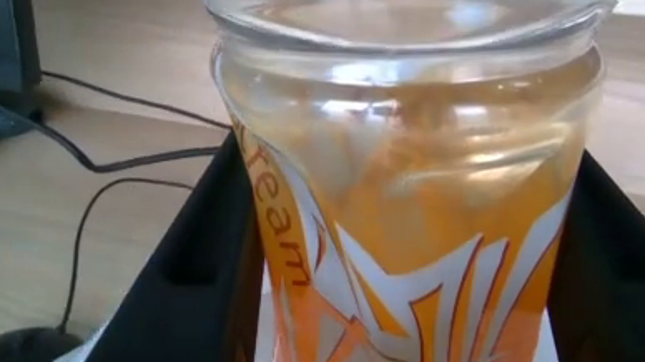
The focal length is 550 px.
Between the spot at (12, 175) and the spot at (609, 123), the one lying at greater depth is the spot at (12, 175).
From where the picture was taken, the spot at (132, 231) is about 0.390 meters away.
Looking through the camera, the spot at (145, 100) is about 0.505 meters away.
